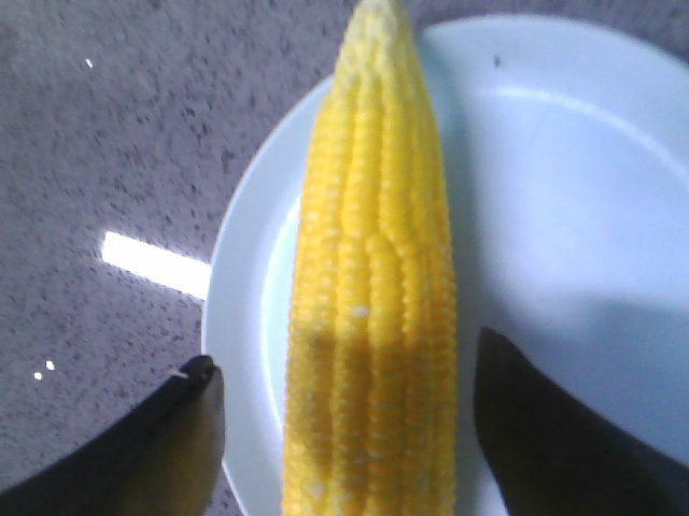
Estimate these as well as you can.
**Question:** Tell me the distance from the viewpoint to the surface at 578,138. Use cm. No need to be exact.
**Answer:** 15 cm

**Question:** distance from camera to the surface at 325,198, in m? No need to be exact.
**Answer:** 0.14 m

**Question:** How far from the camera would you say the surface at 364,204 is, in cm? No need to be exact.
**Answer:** 14 cm

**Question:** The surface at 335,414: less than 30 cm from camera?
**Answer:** Yes

